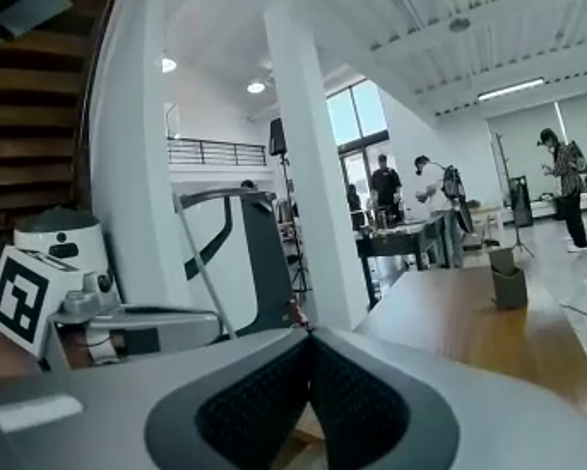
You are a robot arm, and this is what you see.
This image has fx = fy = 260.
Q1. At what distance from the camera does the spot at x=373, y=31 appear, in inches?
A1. 84.7in

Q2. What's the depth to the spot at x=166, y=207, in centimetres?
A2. 99.4cm

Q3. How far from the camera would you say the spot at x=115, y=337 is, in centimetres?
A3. 17.1cm

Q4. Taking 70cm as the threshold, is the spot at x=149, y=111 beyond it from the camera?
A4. yes

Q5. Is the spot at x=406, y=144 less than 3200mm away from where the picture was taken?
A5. no

